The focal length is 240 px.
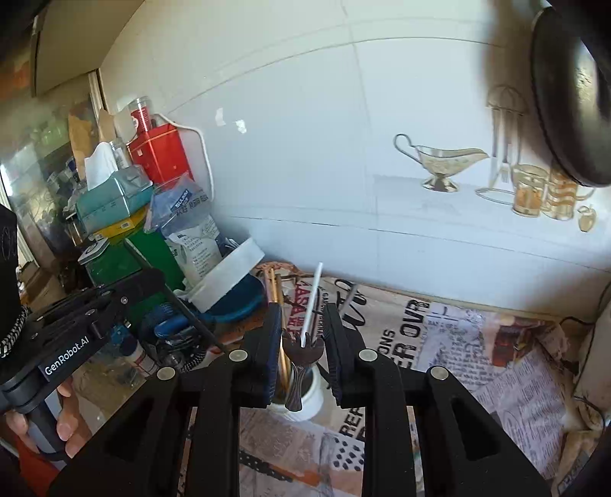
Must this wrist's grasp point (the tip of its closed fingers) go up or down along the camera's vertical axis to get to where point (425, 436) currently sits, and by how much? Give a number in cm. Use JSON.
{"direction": "down", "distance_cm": 2.1}

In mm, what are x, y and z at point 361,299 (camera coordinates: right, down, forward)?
(128, 97, 466)

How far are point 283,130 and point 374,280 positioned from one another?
318mm

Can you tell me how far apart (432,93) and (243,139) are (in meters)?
0.323

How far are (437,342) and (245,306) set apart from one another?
1.241 feet

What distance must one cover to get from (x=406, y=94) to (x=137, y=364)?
0.653 m

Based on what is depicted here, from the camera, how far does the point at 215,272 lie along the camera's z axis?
1.266 ft

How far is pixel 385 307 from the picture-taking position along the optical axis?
43.9 centimetres

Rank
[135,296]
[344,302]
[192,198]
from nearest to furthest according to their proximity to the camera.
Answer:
[135,296], [192,198], [344,302]

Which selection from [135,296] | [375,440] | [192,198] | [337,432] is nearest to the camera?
[375,440]

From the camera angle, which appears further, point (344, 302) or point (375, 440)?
point (344, 302)

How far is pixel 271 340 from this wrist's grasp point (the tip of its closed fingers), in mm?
43

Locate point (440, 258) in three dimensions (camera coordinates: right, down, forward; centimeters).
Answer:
(23.3, 1.0, 33.9)

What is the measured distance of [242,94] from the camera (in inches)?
12.96

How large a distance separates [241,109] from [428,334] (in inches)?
20.75

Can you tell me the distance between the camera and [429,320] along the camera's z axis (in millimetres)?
395

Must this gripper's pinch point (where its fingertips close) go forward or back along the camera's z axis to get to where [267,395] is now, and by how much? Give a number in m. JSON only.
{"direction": "back", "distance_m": 0.063}

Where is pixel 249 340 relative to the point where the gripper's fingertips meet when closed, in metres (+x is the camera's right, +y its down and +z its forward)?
(-0.021, -0.001, -0.040)

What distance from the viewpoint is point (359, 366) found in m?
0.073

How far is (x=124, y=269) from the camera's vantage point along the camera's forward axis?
0.381 metres

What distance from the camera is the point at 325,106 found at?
0.287 metres

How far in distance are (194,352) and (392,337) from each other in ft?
1.248

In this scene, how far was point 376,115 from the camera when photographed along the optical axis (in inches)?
10.34

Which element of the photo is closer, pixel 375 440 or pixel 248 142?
pixel 375 440

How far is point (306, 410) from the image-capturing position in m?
0.275

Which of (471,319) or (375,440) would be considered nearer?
(375,440)

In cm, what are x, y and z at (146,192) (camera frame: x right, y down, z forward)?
(-34.2, -13.5, 44.0)
